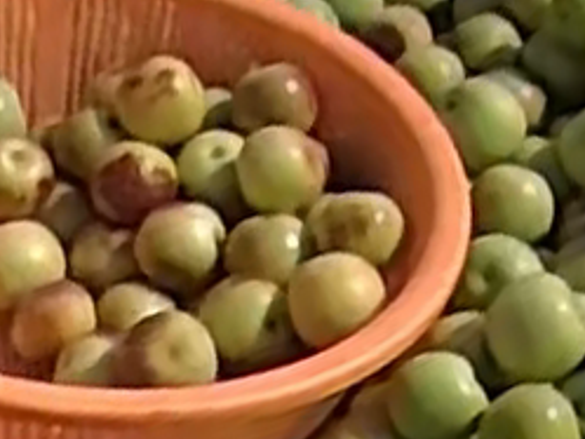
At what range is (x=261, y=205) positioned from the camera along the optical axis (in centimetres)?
62.6

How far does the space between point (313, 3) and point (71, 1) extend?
103 mm

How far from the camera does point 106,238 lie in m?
0.63

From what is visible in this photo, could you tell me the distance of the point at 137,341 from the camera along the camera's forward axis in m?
0.57

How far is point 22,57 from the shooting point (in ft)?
2.30

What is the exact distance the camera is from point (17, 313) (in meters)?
0.61

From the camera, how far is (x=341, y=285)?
580 millimetres

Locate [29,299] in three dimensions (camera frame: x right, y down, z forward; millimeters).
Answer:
(-99, 30, 616)

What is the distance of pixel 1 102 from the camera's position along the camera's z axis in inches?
26.64

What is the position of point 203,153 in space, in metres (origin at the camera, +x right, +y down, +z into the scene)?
(-0.035, -0.026, 0.648)

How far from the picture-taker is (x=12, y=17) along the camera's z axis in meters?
0.69

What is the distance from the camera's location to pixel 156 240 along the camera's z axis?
2.035ft

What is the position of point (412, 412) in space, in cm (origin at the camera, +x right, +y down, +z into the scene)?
(4.0, 6.4, 55.0)
